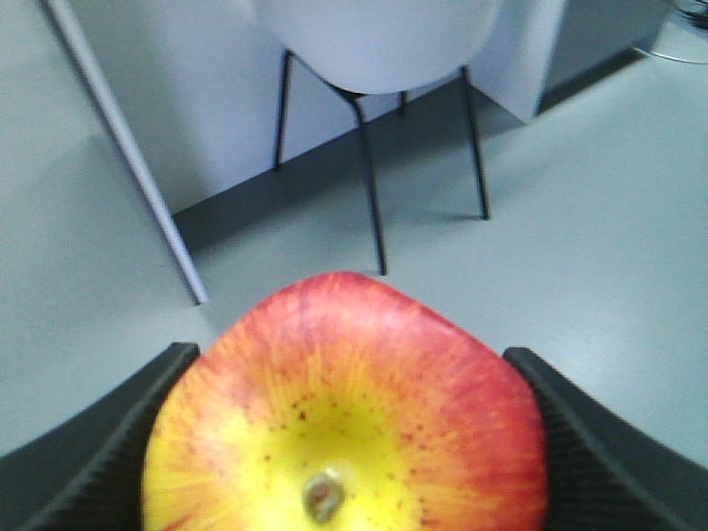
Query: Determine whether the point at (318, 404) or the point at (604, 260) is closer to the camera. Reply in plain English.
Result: The point at (318, 404) is nearer.
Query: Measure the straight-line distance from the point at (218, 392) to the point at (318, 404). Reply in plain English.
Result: About 2 cm apart.
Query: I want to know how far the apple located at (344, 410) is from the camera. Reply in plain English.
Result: Roughly 9 cm.
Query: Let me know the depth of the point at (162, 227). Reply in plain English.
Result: 113 cm, roughly.
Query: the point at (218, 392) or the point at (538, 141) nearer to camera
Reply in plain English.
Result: The point at (218, 392) is closer.
